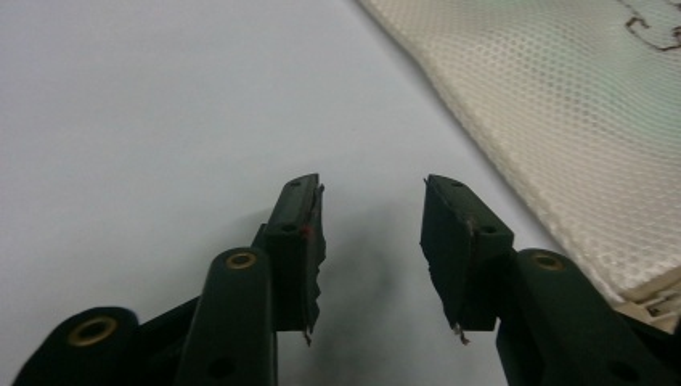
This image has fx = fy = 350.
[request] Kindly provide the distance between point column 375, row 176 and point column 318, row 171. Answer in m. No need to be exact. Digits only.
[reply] 0.02
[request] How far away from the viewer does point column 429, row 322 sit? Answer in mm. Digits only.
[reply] 115
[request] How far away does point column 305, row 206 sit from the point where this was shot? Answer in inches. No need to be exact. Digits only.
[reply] 3
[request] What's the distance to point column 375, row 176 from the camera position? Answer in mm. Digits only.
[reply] 143
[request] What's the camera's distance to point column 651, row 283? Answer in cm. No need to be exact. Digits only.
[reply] 12
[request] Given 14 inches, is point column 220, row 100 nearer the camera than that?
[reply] yes
